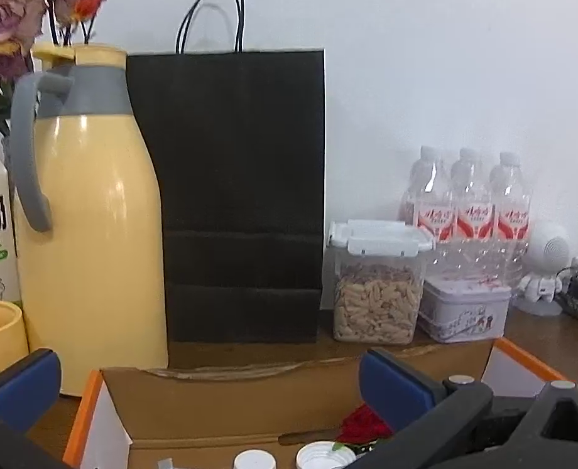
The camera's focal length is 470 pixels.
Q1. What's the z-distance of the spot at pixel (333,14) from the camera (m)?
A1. about 0.584 metres

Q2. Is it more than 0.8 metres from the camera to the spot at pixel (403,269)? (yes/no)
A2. no

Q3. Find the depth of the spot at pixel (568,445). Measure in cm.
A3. about 6.6 centimetres

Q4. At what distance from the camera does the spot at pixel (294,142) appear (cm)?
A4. about 49.8 centimetres

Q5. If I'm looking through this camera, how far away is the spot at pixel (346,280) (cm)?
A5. about 52.1 centimetres

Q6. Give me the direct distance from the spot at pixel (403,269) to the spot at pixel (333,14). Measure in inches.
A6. about 13.6 inches

